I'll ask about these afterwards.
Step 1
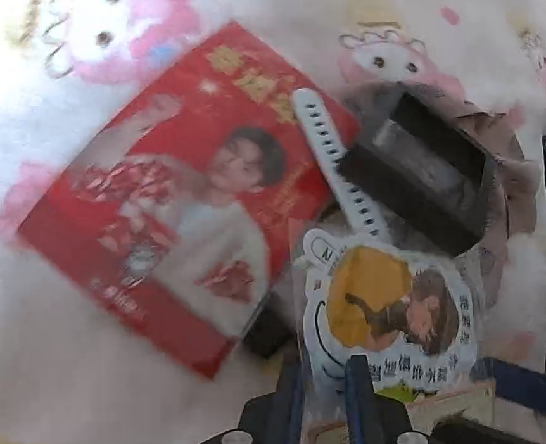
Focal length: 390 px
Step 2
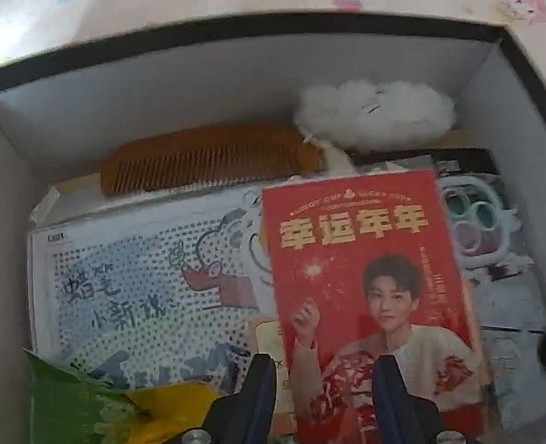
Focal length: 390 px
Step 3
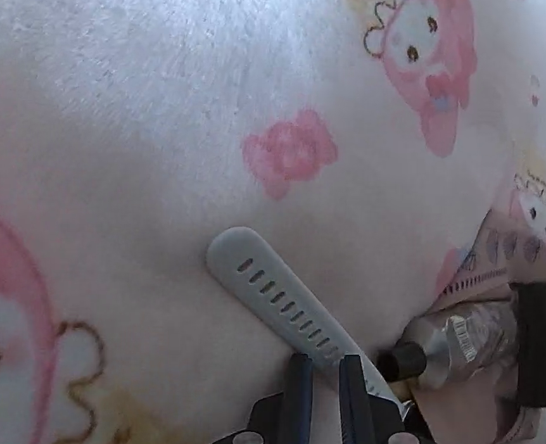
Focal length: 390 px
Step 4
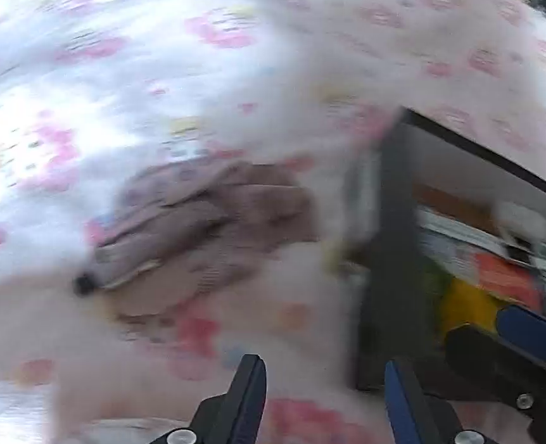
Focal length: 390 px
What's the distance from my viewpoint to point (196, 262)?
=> ~29.6 cm.
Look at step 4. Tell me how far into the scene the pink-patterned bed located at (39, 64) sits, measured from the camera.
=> ~34.4 cm.
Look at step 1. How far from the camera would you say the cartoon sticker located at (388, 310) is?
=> ~13.3 cm.
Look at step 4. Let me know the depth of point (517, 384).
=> ~9.6 cm.
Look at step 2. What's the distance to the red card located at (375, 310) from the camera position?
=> ~16.8 cm.
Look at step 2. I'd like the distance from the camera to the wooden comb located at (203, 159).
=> ~20.8 cm.
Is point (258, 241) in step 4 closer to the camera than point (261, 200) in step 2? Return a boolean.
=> False
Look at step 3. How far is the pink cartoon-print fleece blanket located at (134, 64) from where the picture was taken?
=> ~7.7 cm.
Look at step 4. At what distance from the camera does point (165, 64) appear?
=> ~39.9 cm.
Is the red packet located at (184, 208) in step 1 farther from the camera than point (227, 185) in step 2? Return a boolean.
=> False
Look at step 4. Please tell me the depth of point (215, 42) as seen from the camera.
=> ~43.5 cm.
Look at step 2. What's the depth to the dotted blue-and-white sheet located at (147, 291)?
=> ~17.3 cm.
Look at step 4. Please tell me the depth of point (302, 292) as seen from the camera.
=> ~30.8 cm.
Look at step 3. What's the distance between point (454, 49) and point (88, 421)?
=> ~18.3 cm.
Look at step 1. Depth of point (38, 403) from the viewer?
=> ~9.7 cm.
